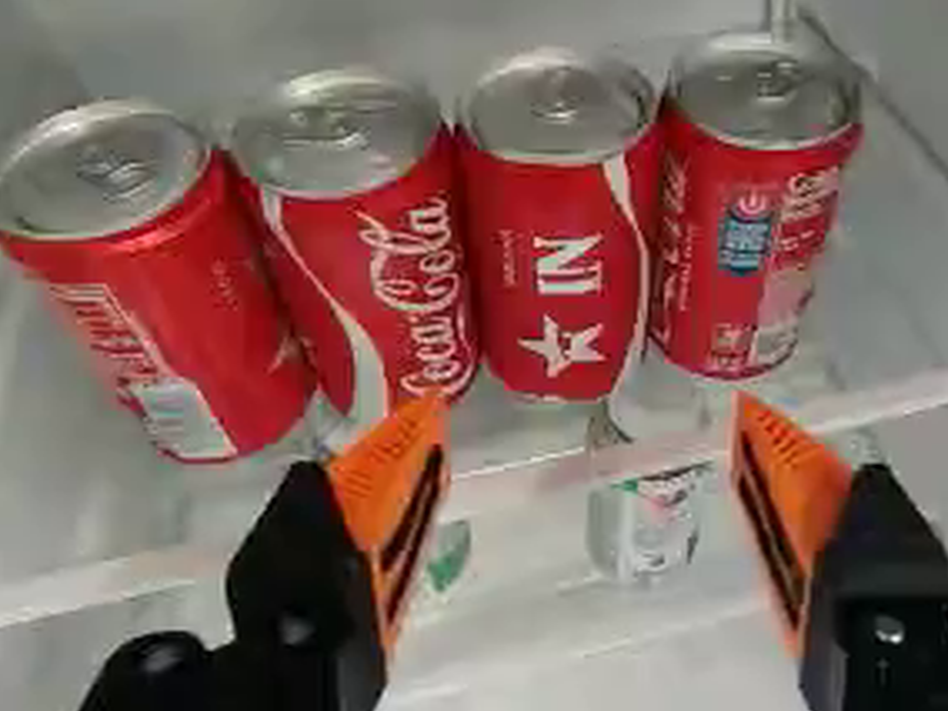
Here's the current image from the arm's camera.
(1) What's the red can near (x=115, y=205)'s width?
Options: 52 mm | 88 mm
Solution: 52 mm
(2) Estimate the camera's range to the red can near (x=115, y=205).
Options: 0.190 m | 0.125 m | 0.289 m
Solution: 0.190 m
